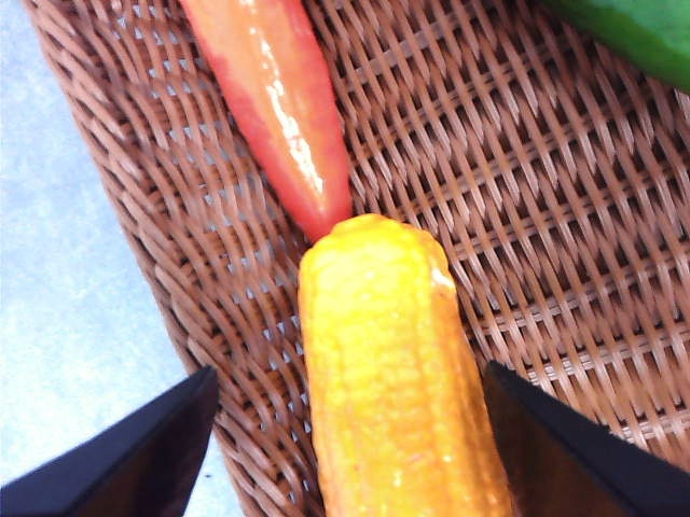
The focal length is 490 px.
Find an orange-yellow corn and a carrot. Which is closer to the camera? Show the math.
Orange-yellow corn: pixel (394, 389), depth ≈ 11.3 cm
Carrot: pixel (281, 108), depth ≈ 13.5 cm
Compare the depths: 11.3 < 13.5
Closer to the camera: orange-yellow corn
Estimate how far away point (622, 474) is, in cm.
7.3
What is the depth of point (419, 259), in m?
0.118
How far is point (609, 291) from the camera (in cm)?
14.2
